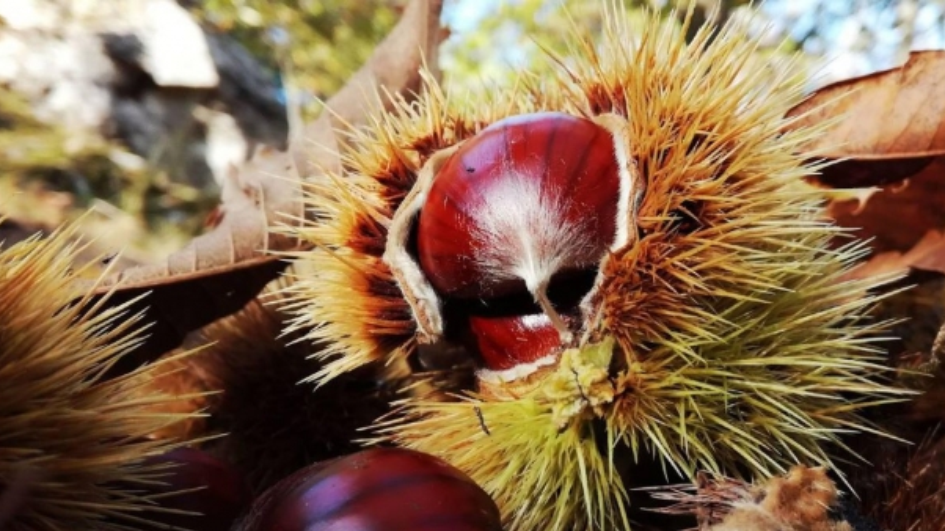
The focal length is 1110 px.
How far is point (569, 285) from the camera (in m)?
0.128
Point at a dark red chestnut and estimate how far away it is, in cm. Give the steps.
Location: (514, 233)
Edges: (423, 340), (614, 117)
Size in the image = √((614 - 423)² + (340 - 117)²) = 294 px
Real size ≈ 3.3 cm
Distance = focal length · real size / size in the image = 1110 · 3.3 / 294 = 12.5 cm
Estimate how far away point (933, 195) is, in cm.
17.1
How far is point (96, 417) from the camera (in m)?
0.107
